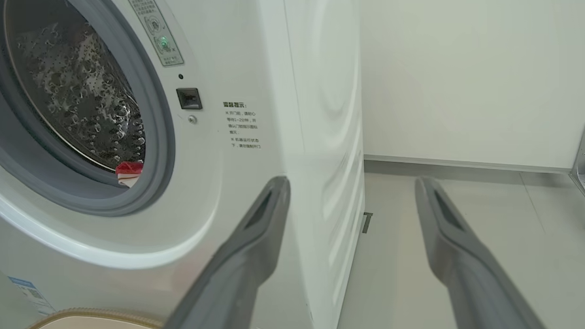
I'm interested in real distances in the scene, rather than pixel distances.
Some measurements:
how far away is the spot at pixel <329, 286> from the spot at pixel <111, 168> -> 39.3 cm
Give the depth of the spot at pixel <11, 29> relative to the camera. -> 47.2 cm
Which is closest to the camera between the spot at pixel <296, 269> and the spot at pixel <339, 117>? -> the spot at pixel <296, 269>
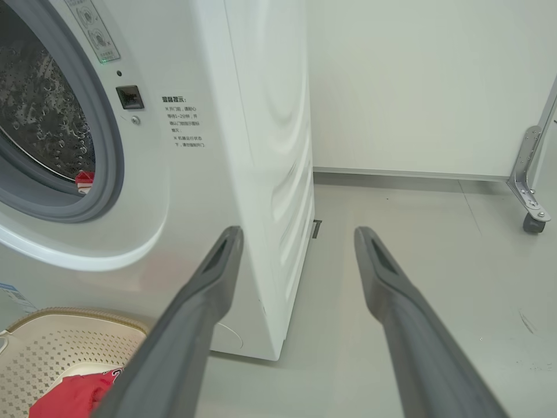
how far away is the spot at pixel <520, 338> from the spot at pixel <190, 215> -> 63.8 cm
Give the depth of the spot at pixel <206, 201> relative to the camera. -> 31.1 cm
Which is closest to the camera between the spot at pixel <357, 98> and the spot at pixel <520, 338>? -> the spot at pixel <520, 338>
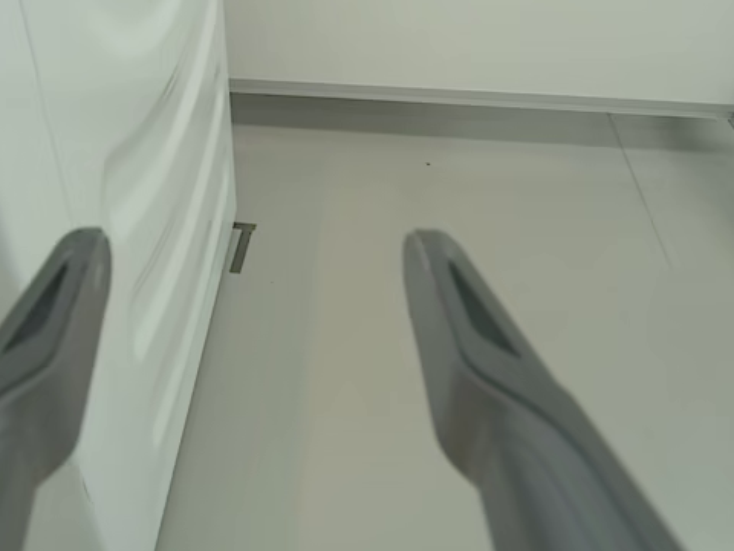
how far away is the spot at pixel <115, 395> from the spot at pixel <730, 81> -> 80.9 cm
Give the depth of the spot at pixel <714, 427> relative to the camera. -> 69.2 cm
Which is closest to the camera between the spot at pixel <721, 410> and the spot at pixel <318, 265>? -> the spot at pixel <721, 410>
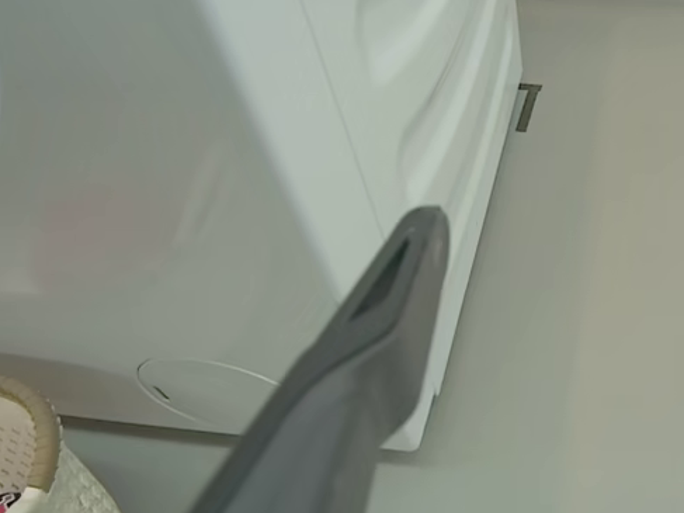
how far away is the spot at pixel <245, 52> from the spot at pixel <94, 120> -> 7.4 cm
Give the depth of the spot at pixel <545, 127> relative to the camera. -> 73.0 cm
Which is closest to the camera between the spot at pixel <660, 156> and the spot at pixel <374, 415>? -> the spot at pixel <374, 415>
